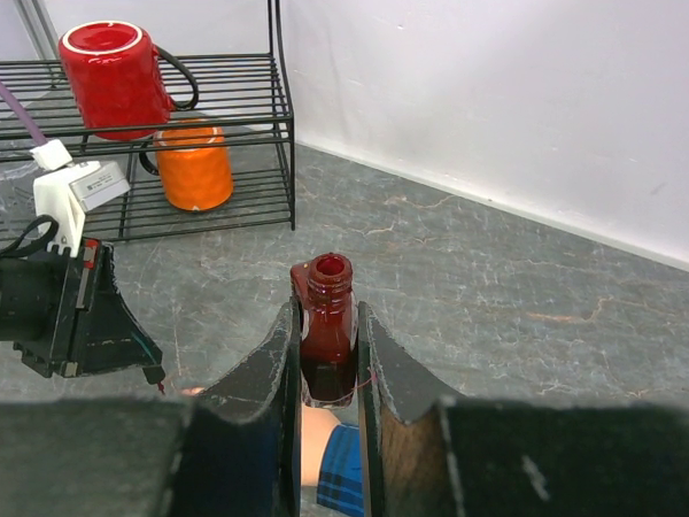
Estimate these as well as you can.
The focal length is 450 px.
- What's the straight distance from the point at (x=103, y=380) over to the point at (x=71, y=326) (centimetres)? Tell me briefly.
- They're about 16.0 cm apart.
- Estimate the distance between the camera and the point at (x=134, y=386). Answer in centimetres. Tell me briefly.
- Maybe 43.5 cm.
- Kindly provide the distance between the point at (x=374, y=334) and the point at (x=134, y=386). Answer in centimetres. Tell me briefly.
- Approximately 39.4 cm.
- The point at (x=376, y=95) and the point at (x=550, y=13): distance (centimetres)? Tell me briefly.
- Around 23.5 cm, point to point.
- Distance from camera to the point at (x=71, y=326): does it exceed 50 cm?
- Nope.
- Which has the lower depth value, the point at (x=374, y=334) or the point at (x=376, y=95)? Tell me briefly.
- Closer: the point at (x=374, y=334)
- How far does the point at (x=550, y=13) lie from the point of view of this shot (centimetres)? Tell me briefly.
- The camera is 48.6 cm from the point at (x=550, y=13).
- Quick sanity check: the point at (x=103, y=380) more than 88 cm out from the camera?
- Nope.
